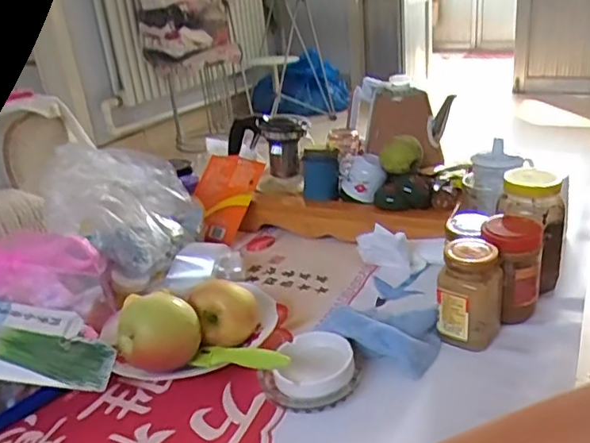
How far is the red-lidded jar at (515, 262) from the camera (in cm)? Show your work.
Endpoints: (501, 214), (526, 320)
True span ≈ 13.2 cm
Apparent span = √((526 − 501)² + (320 − 214)²) = 109 px
Focal length ≈ 590 px
Depth = focal length × true span ÷ apparent span = 590 × 13.2 ÷ 109 = 71.4 cm
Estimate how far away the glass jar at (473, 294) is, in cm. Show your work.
Endpoints: (472, 238), (469, 350)
True span ≈ 12.8 cm
Apparent span = √((472 − 469)² + (350 − 238)²) = 112 px
Depth = focal length × true span ÷ apparent span = 590 × 12.8 ÷ 112 = 67.4 cm
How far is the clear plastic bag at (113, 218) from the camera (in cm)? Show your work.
Endpoints: (44, 211), (203, 211)
True span ≈ 21.7 cm
Apparent span = 203 − 44 = 159 px
Depth = focal length × true span ÷ apparent span = 590 × 21.7 ÷ 159 = 80.5 cm
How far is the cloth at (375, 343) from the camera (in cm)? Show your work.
Endpoints: (332, 309), (435, 360)
True span ≈ 13.1 cm
Apparent span = √((435 − 332)² + (360 − 309)²) = 115 px
Depth = focal length × true span ÷ apparent span = 590 × 13.1 ÷ 115 = 67.2 cm
